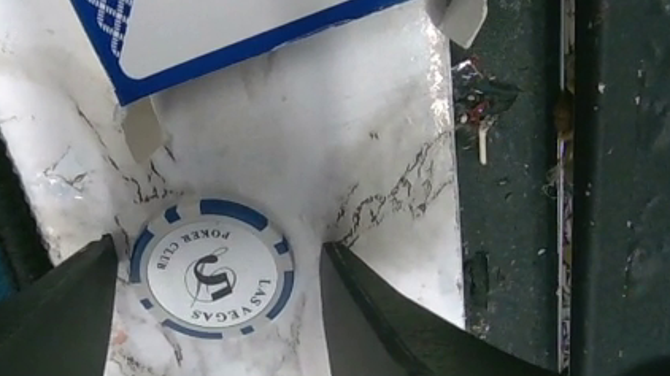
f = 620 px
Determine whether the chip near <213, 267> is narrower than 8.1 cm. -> Yes.
